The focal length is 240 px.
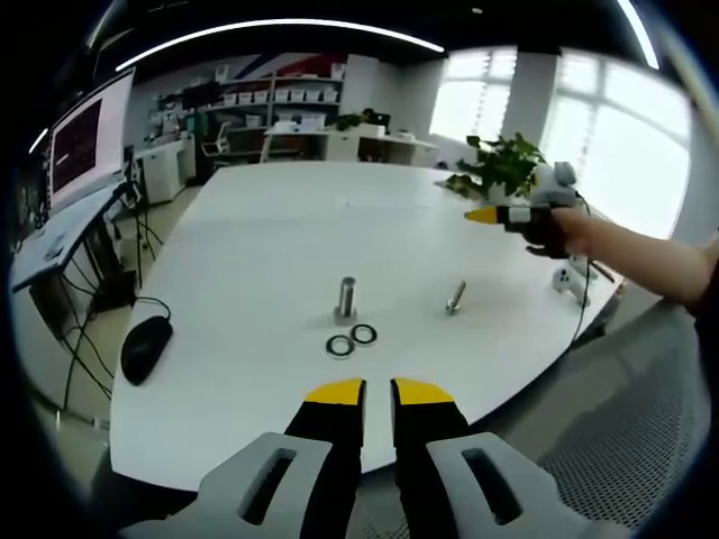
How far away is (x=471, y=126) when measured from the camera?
2901mm

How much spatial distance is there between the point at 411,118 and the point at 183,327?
17.792 feet

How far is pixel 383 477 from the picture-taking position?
0.170 meters

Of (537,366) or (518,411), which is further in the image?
(537,366)

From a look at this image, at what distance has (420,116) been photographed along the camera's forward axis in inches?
157.77

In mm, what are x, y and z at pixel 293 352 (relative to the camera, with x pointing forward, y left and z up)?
(269, 99, -96)

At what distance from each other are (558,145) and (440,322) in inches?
107.31

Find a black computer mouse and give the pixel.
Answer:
(144,347)

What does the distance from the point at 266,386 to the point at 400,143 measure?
3719 millimetres

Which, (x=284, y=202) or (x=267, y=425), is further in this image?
(x=284, y=202)

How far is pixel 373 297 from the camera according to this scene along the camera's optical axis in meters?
0.369

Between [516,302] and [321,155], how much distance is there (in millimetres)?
3365

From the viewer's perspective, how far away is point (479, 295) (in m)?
0.412

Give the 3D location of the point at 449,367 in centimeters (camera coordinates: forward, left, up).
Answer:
(28.2, -9.8, -12.2)

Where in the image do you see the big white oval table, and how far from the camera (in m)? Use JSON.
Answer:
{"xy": [257, 258], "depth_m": 0.398}

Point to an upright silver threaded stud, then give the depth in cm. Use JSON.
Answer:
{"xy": [345, 299], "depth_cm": 29.7}

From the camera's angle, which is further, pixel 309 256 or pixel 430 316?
pixel 309 256

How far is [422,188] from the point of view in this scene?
0.926 meters

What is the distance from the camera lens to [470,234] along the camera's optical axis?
2.061 ft

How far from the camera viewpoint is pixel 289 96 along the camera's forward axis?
3867mm
